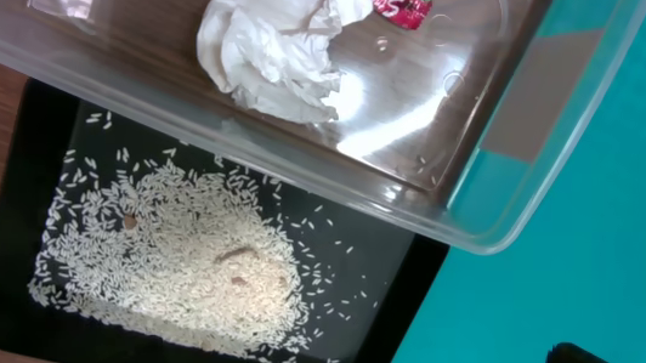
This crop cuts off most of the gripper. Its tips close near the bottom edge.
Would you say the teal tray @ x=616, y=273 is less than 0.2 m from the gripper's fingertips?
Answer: No.
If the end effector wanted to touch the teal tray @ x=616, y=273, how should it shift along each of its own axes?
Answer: 0.237 m right, 0.132 m down, 0.232 m forward.
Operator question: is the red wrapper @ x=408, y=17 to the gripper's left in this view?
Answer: No.
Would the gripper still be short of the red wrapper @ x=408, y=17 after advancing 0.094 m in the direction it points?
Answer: Yes.
